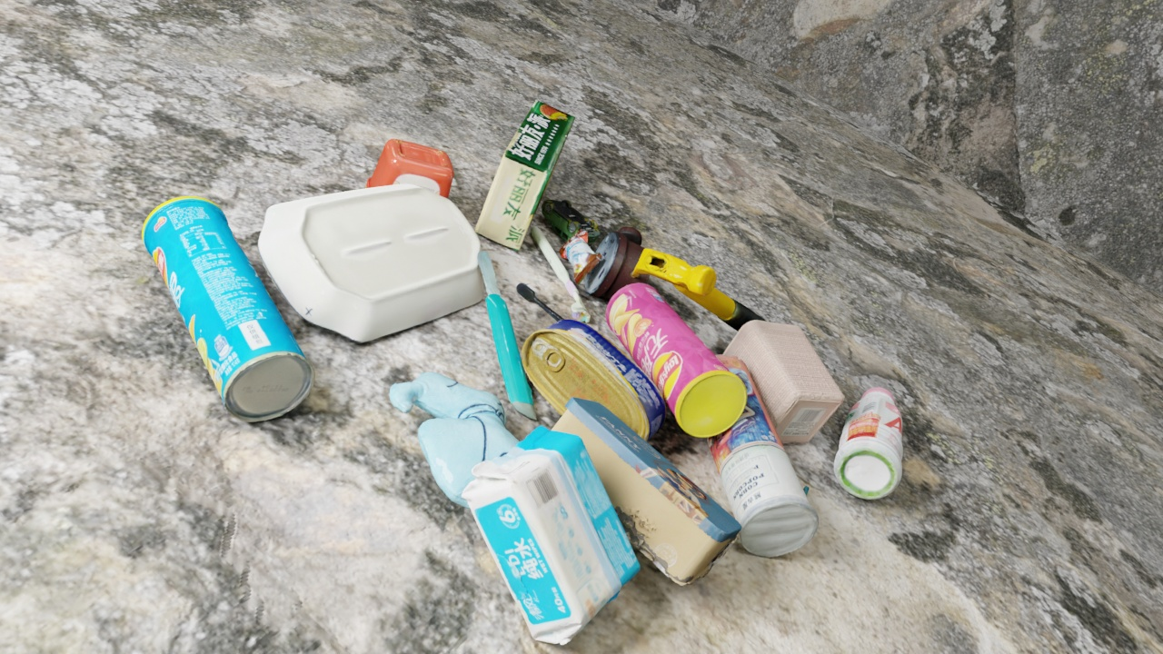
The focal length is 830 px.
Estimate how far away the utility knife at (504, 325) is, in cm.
83.0
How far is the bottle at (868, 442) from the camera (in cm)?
94.7
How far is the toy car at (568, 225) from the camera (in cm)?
110.2
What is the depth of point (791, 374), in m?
0.88
